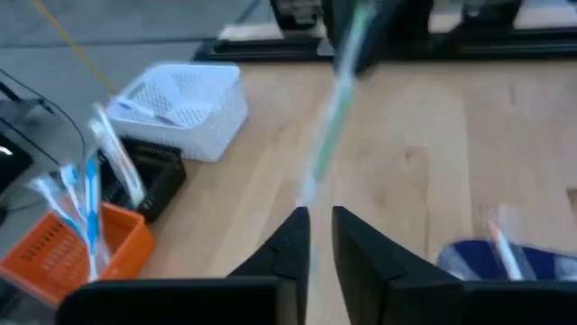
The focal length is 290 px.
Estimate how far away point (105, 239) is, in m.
0.362
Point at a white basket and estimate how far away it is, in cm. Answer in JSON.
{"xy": [189, 94], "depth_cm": 55.6}
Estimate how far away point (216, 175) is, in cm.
44.3
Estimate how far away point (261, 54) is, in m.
0.619
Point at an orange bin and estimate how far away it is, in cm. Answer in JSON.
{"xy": [45, 263], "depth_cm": 37.9}
